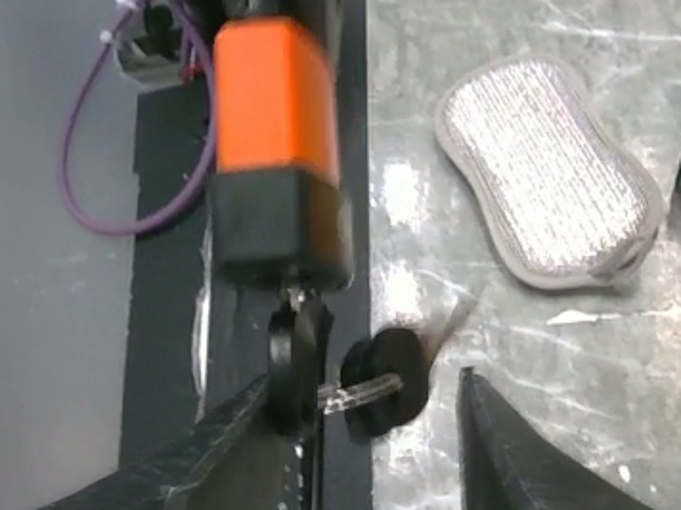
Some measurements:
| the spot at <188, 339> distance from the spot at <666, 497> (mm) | 287 |
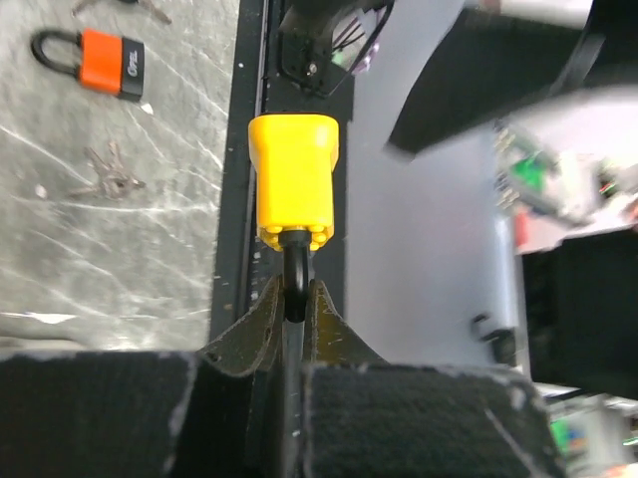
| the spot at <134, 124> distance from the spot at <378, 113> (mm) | 315 |
